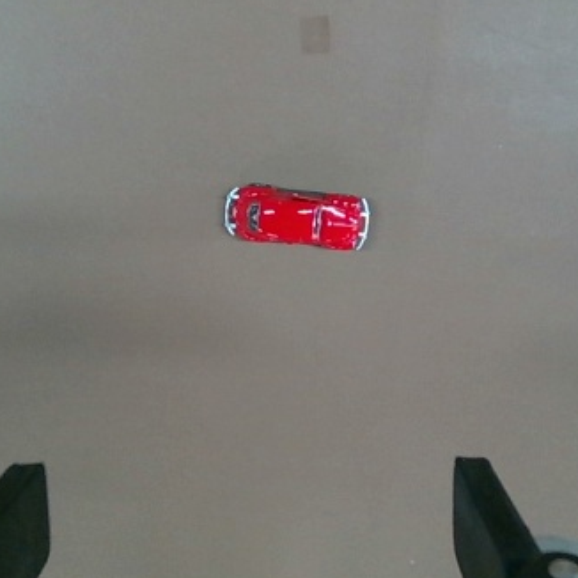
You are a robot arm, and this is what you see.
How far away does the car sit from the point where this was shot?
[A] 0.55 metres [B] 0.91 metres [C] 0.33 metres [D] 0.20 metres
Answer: A
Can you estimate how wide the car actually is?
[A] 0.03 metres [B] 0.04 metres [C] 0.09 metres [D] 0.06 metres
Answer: B
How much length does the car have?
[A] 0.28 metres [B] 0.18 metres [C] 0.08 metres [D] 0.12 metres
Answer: D
